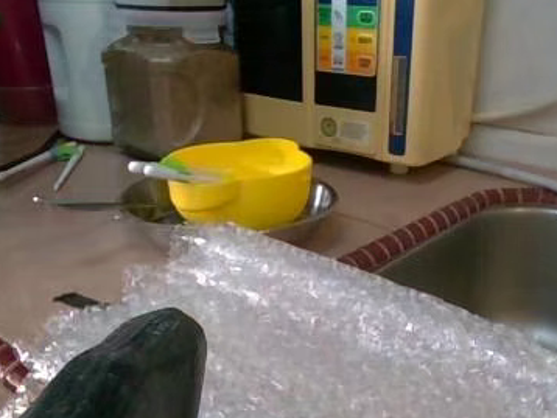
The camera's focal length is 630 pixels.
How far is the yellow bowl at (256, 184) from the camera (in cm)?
45.3
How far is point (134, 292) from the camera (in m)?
0.358
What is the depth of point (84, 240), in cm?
46.6
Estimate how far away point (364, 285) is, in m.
0.323
